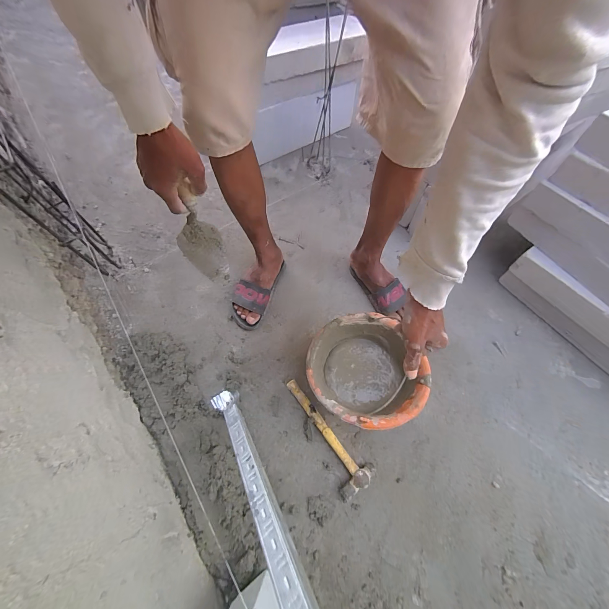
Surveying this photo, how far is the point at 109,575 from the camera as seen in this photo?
0.34 m

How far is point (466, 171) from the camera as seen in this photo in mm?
302

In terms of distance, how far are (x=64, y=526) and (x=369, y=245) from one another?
74.6 cm

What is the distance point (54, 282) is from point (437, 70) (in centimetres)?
87.7

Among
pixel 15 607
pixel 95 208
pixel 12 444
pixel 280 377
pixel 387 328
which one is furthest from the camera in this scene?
pixel 95 208

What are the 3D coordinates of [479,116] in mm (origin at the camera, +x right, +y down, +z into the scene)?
(170, -183, 273)

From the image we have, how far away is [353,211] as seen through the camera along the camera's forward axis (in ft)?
3.42

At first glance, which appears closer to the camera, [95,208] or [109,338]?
[109,338]

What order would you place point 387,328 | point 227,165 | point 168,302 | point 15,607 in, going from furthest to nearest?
1. point 168,302
2. point 387,328
3. point 227,165
4. point 15,607

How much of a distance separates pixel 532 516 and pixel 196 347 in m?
0.91

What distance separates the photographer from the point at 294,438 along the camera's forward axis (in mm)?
700

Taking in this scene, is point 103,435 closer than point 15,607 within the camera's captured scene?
No

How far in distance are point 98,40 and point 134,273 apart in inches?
28.33

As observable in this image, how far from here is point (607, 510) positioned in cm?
63.8

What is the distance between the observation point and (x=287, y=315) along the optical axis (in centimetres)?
85.7

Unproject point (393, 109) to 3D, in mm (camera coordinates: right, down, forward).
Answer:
(154, -337, 487)

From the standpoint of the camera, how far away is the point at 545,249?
76.9cm

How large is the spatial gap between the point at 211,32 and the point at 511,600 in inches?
45.09

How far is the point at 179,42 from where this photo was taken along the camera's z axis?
0.41m

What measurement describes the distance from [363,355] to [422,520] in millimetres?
384

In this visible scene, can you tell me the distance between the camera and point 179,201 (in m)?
0.47

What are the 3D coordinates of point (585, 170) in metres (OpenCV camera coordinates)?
(0.710, -0.339, 0.712)

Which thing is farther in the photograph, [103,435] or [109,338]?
[109,338]
